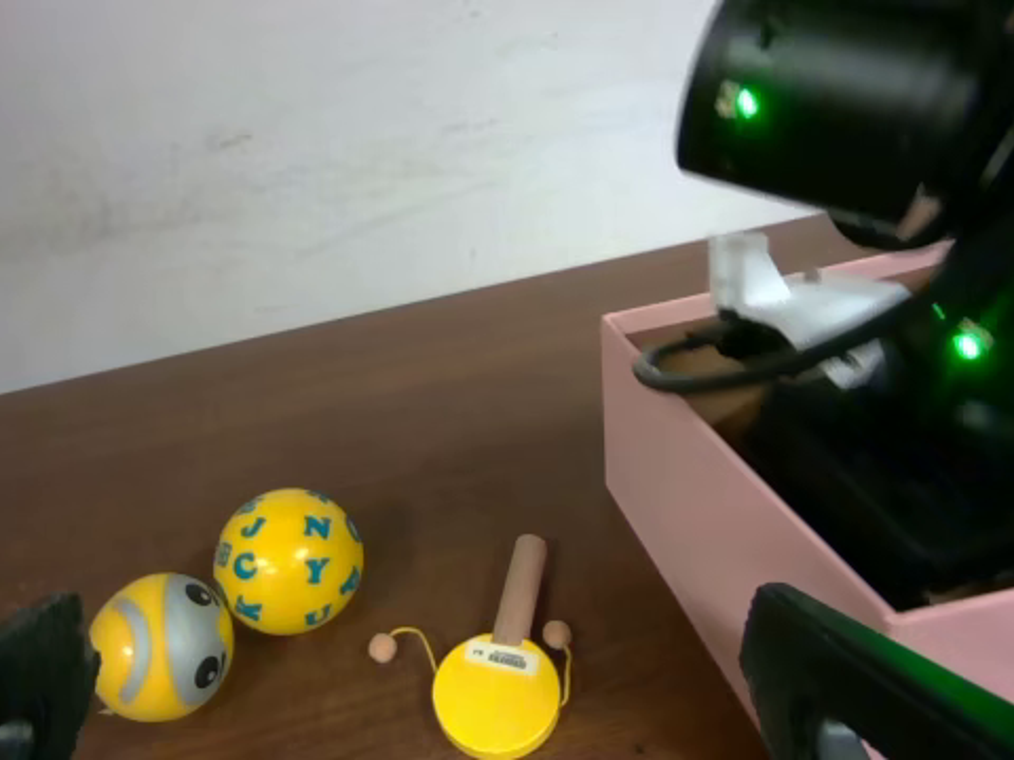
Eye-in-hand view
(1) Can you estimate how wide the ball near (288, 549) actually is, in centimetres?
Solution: About 6.2 centimetres
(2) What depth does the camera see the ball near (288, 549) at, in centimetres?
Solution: About 28.1 centimetres
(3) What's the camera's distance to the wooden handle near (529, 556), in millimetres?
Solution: About 314 millimetres
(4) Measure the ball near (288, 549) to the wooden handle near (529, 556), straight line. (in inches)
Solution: About 4.3 inches
